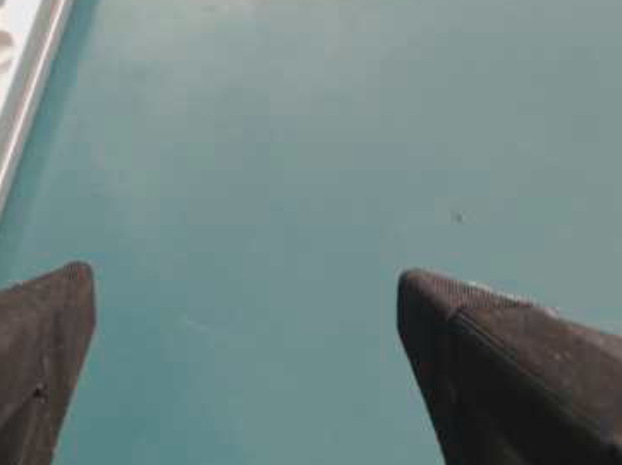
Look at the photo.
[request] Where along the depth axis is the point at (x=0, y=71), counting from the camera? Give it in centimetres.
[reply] 26.8
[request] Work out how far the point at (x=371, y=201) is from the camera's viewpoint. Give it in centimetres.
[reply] 30.0
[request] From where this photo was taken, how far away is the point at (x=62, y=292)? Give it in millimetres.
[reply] 143
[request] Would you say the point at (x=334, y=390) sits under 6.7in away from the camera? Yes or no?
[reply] No
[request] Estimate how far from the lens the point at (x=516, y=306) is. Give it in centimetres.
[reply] 14.0
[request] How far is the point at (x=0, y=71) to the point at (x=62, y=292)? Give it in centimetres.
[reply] 14.2
